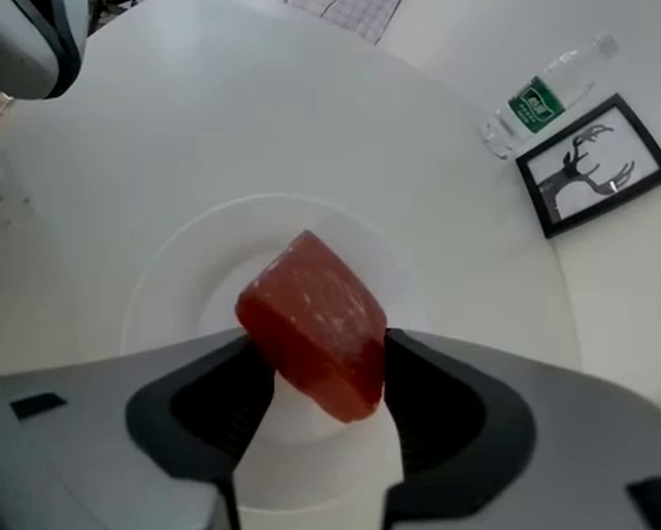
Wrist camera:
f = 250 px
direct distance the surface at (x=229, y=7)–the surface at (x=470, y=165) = 13.7 in.
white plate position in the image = (x=157, y=273)
